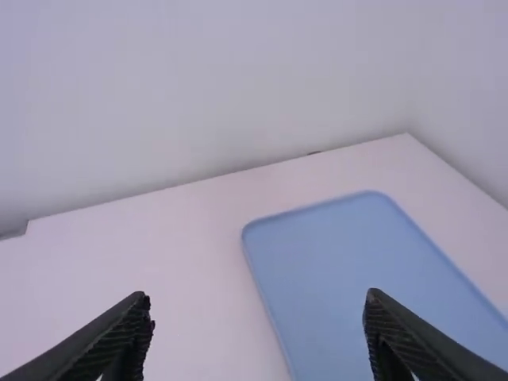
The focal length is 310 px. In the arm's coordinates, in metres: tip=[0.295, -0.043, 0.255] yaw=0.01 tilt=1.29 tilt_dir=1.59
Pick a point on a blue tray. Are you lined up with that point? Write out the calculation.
Blue tray: at (341, 255)
Spot straight below the gripper: below the picture
Offset right in the picture ≈ 0.121 m
Offset up in the picture ≈ 0.235 m
Picture right, in the arm's axes = (cos(yaw), sin(yaw)) = (cos(0.01), sin(0.01)) = (1.000, 0.010)
Picture up, in the arm's axes = (-sin(yaw), cos(yaw)) = (-0.010, 1.000)
Move = offset right × picture right + offset up × picture up = 0.121 × (1.000, 0.010) + 0.235 × (-0.010, 1.000) = (0.119, 0.236) m
Target = tip + move = (0.295, -0.043) + (0.119, 0.236) = (0.414, 0.193) m
Distance to move = √(0.119² + 0.236²) = 0.264 m
Lined up (within 0.02 m)? 0.264 ≥ 0.02, so no
